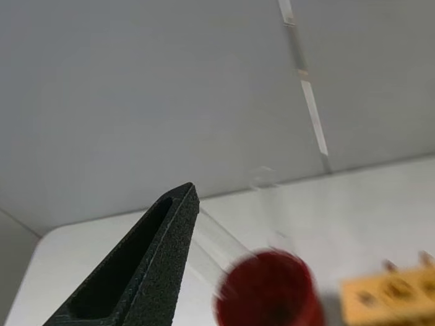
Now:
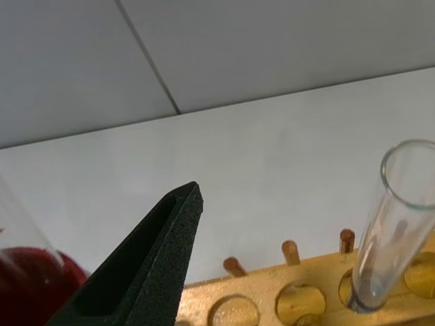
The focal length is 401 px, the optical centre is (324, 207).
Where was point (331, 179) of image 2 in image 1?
out of view
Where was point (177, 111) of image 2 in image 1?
[328, 171]
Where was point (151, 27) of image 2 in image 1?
[328, 120]
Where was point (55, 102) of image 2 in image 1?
[257, 166]
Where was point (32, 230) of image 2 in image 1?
[238, 248]
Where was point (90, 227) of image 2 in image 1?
hidden
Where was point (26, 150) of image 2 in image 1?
[229, 197]
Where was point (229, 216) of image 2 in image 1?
[370, 244]
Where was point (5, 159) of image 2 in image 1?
[217, 203]
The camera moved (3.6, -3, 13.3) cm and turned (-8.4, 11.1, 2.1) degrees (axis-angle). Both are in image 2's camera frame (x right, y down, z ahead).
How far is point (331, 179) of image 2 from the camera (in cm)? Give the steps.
In image 1: out of view, so can't triangulate
Depth ≈ 30.7 cm
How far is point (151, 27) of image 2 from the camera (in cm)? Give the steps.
In image 1: (328, 120)
Lens distortion: small
With the camera's turn undone = (328, 120) rotated by (8.4, -11.1, -2.1) degrees = (243, 55)
Parallax in x = 243 - 151 = 92 px
Pixels from centre = 243 - 324 = -81 px
Depth = (focal length * move right - pixels from centre * move ahead) / parallax = (401 * 3.6 - (-81) * 13.3) / 92 = (1443.6 - (-1077.3)) / 92 = 2520.9 / 92 = 27.4 cm
